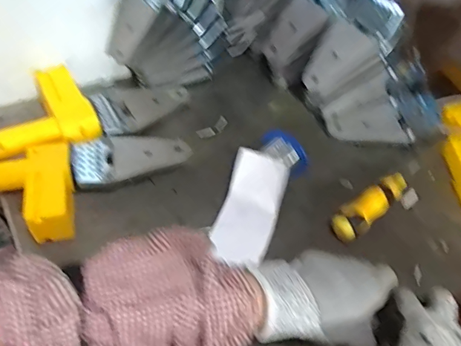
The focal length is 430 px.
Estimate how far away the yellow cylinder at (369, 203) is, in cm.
49.7
